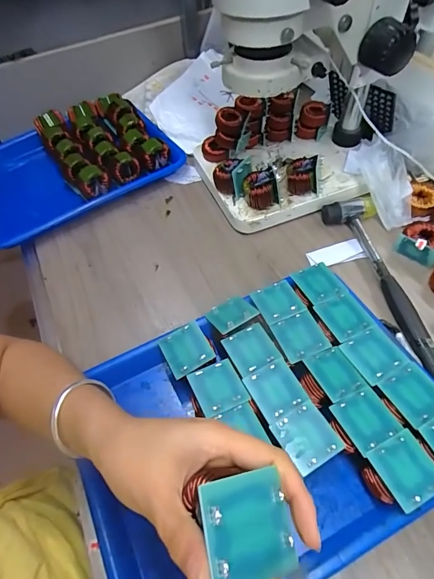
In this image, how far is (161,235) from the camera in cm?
53.6

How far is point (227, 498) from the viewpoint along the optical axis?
16.8 centimetres

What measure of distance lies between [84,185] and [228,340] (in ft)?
1.132

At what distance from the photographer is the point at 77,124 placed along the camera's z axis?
0.637 m

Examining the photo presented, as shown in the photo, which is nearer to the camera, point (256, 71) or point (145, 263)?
point (256, 71)

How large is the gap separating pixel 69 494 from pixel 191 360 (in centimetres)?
26.3

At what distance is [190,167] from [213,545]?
561 mm

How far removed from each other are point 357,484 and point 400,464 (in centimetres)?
5.1

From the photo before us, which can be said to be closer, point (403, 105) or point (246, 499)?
point (246, 499)

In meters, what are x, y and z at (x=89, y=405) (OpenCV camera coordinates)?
(-0.091, 0.083, 0.257)

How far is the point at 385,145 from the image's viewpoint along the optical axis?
0.519m

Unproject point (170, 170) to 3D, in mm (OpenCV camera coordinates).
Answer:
(-76, -191, 585)

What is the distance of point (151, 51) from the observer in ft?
2.186

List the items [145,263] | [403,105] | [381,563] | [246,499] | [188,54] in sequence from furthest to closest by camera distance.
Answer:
[188,54], [403,105], [145,263], [381,563], [246,499]

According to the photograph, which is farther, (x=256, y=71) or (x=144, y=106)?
(x=144, y=106)

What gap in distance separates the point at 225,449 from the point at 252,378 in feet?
0.495

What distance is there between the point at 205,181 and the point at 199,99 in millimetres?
164

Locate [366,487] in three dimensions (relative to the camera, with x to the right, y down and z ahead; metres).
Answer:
(0.131, 0.173, 0.325)

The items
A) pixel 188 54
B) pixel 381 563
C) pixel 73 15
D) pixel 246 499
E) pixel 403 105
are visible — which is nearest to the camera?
pixel 246 499

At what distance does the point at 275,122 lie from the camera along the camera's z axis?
1.904 ft

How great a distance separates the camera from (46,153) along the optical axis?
66.3cm

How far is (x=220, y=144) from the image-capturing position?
1.881ft

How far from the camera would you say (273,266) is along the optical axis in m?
0.485
